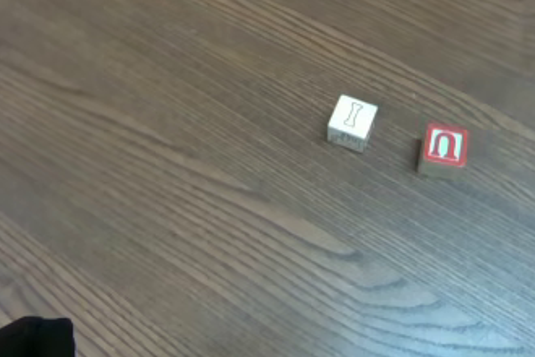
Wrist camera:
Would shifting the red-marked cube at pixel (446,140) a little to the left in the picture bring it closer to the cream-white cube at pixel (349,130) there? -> yes
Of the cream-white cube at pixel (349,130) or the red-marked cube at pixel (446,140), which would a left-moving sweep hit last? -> the cream-white cube
